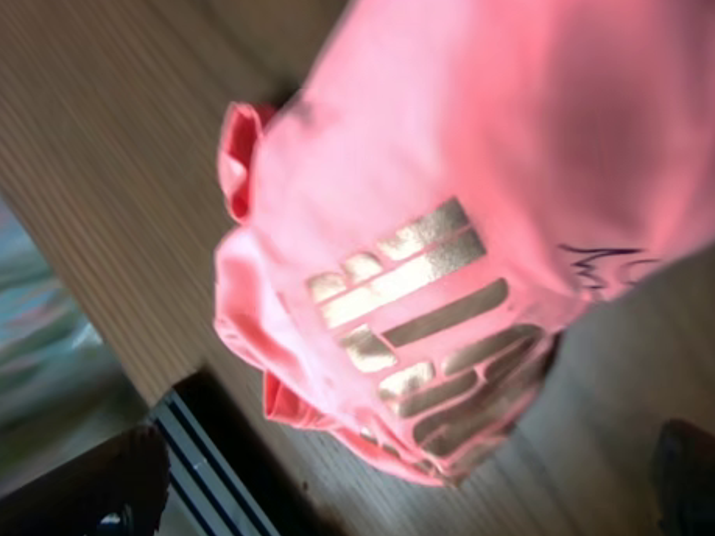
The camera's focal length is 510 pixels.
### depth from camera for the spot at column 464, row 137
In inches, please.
Maybe 5 in.

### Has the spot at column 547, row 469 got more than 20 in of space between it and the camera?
No

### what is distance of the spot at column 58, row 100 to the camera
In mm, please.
It's 295 mm away.

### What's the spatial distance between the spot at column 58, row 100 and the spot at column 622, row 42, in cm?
roughly 29 cm

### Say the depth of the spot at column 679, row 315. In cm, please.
About 17 cm from the camera.

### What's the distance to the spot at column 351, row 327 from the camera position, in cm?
Depth: 17 cm.

